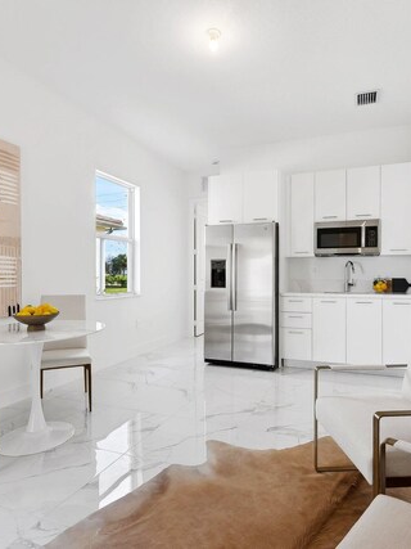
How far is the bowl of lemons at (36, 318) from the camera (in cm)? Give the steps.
Endpoints: (12, 315), (58, 315)
Actual span ≈ 30.8 cm
Span in pixels = 58 - 12 = 46 px
Focal length ≈ 380 px
Distance from the camera = focal length × actual span / span in pixels = 380 × 30.8 / 46 = 254.4 cm
